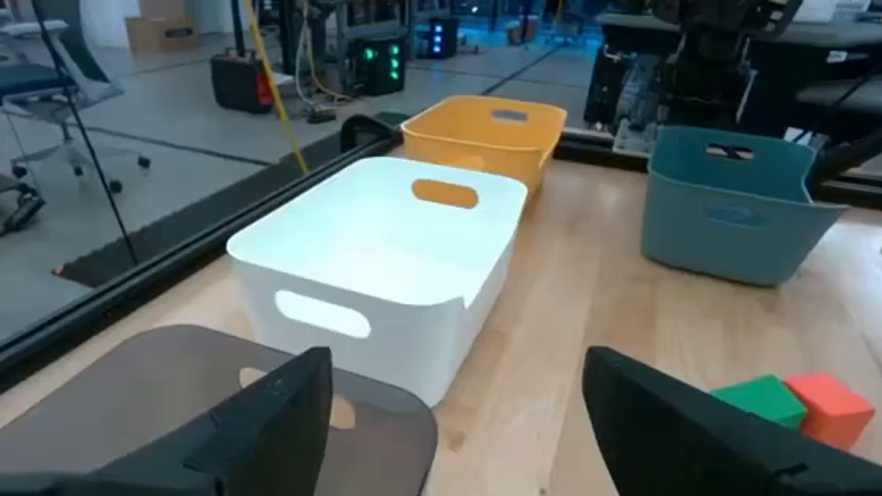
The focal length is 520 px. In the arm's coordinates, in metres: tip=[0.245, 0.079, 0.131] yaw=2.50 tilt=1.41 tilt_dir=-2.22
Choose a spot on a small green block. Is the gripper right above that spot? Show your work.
Small green block: pixel (762, 396)
Where the gripper would land: below the image
Offset right in the image ≈ 0.187 m
Offset up in the image ≈ 0.131 m
Image right, in the arm's axes = (cos(yaw), sin(yaw)) = (cos(2.50), sin(2.50)) = (-0.801, 0.598)
Image up, in the arm's axes = (-sin(yaw), cos(yaw)) = (-0.598, -0.801)
Move = offset right * image right + offset up * image up = 0.187 * (-0.801, 0.598) + 0.131 * (-0.598, -0.801) = (-0.228, 0.007) m
Goal = tip + move = (0.245, 0.079) + (-0.228, 0.007) = (0.017, 0.086) m
Length of the move = sqrt((-0.228)^2 + 0.007^2) = 0.228 m
Lined up (within 0.02 m)? 0.228 >= 0.02, so no
